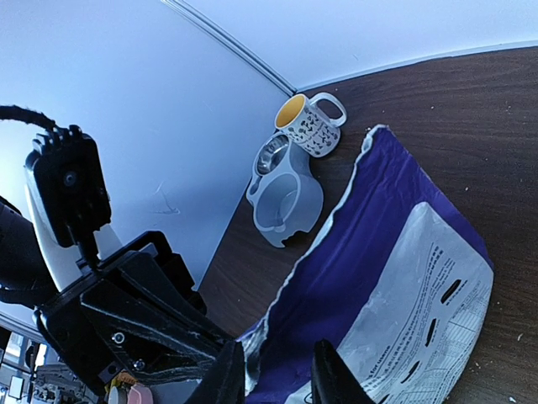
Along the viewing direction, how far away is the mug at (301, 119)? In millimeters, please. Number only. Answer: 528
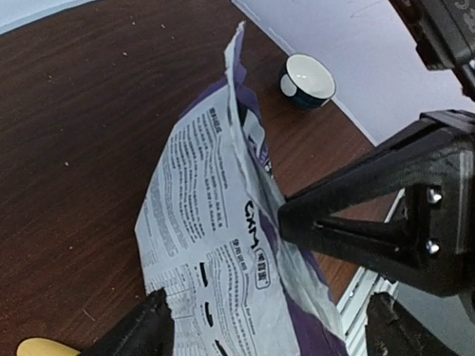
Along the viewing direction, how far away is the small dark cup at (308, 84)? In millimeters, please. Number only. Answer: 593
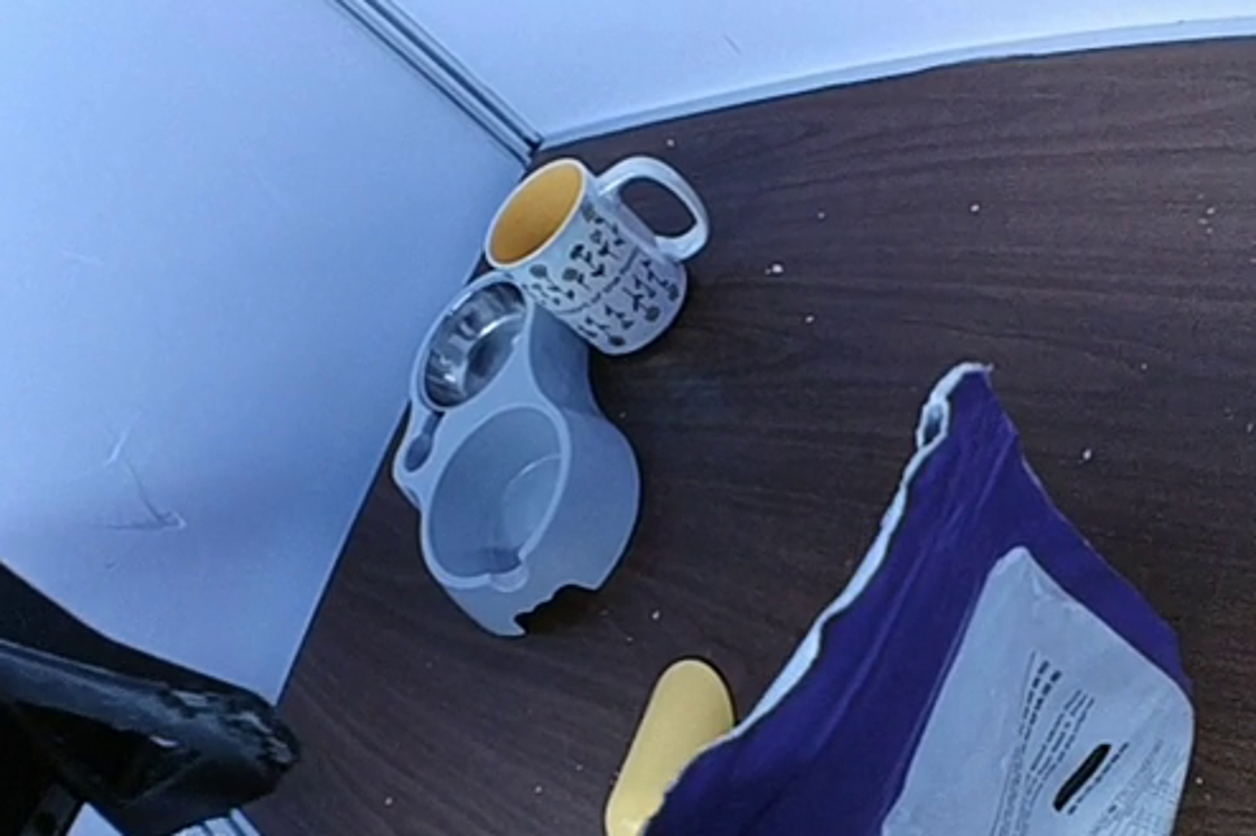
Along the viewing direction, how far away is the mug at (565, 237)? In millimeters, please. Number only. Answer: 521
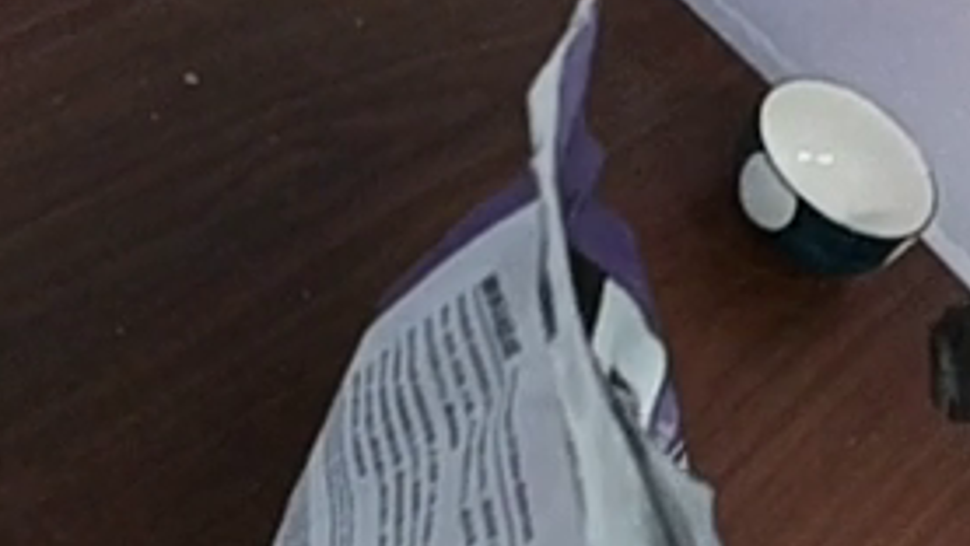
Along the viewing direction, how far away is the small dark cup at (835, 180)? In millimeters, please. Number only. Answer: 625
